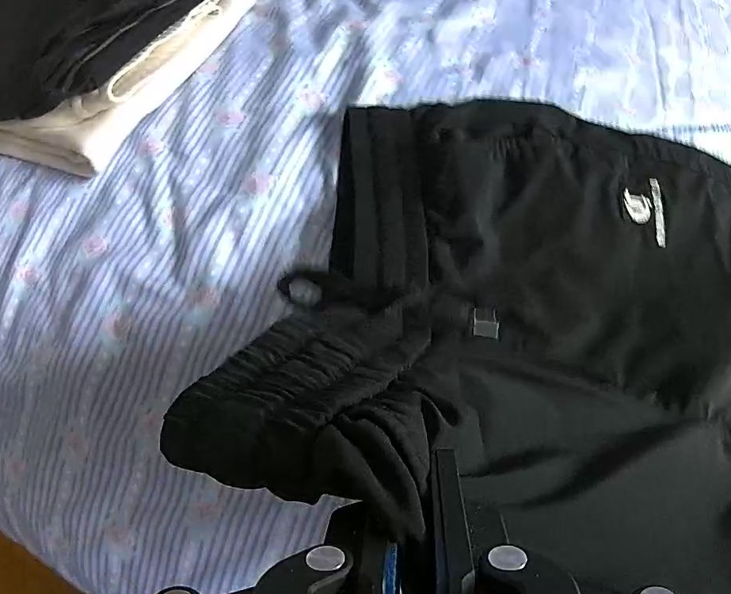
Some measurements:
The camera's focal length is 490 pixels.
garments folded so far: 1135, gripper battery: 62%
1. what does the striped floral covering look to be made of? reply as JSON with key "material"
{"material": "fabric"}
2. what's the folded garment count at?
1135 garments
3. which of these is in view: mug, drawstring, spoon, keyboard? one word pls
Drawstring
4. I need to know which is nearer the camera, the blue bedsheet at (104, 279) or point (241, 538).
point (241, 538)
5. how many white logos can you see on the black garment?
There is one white logo on it.
